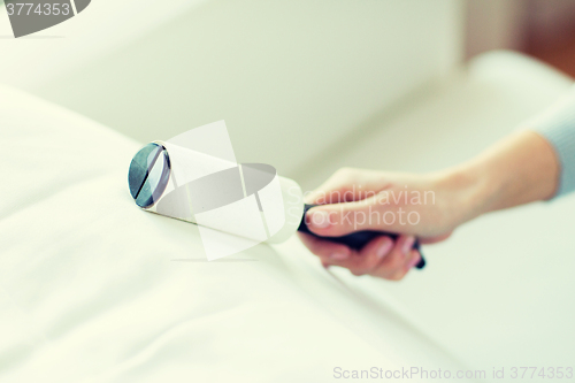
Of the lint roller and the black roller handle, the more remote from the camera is the black roller handle.
